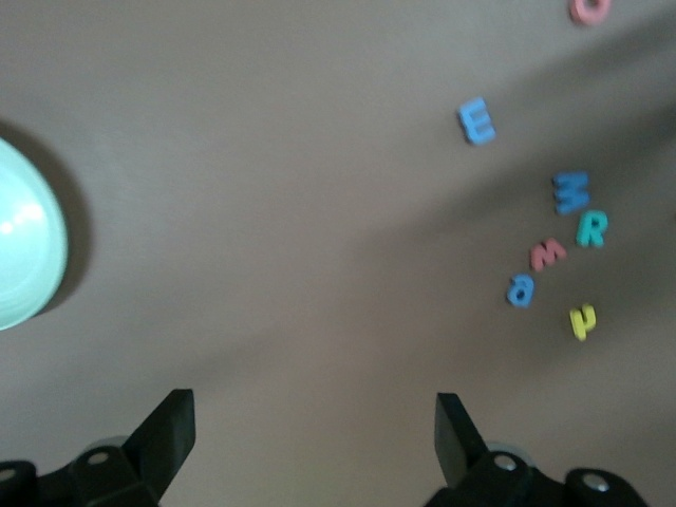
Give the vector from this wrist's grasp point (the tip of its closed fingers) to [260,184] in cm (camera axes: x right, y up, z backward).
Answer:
(-6.7, 13.3, -22.7)

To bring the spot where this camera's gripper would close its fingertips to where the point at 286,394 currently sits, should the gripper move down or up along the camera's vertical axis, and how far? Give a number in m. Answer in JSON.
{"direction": "down", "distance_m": 0.089}

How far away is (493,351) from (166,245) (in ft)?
1.201

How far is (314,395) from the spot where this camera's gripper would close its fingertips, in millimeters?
306

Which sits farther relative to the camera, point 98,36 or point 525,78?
point 525,78

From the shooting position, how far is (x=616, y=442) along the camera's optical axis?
503mm

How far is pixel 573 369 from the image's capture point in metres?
0.472

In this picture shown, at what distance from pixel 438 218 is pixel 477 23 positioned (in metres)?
0.180

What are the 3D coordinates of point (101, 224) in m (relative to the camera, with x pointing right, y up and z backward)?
(-0.229, 0.032, -0.389)

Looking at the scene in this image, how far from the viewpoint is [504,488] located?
95 mm

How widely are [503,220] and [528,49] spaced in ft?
0.529

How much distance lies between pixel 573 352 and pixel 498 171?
0.231 m

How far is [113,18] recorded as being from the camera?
346 millimetres

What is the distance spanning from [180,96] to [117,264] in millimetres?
173

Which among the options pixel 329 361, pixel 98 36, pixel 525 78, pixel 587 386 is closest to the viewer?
pixel 98 36

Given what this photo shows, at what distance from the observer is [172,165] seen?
0.380 meters

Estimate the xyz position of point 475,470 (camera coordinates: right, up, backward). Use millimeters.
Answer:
(34, -54, -103)

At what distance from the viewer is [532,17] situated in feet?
1.217

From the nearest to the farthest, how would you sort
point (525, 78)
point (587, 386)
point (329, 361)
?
point (525, 78) → point (329, 361) → point (587, 386)

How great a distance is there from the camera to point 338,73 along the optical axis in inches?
14.59

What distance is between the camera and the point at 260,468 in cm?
47.6

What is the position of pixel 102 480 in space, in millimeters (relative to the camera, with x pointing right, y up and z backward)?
(-56, -52, -96)

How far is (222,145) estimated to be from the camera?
0.379m

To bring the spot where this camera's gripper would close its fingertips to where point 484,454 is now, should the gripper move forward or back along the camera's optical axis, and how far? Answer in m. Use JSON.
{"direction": "back", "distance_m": 0.052}

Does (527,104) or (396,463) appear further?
(396,463)

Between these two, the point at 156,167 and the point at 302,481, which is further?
the point at 302,481

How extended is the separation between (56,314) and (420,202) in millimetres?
383
